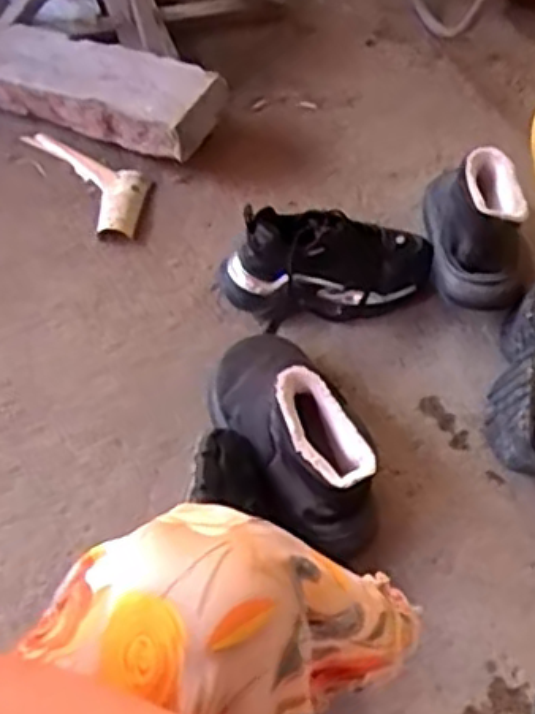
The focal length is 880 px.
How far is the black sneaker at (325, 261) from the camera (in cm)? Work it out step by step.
Edge pixels: (220, 266), (429, 278)
Physical size across the line of sight ~ 24.9 cm
Size in pixels = sqrt((429 - 220)**2 + (278 - 266)**2) = 209 px
Distance from the camera = focal length * physical size / size in pixels = 880 * 24.9 / 209 = 104.8 cm
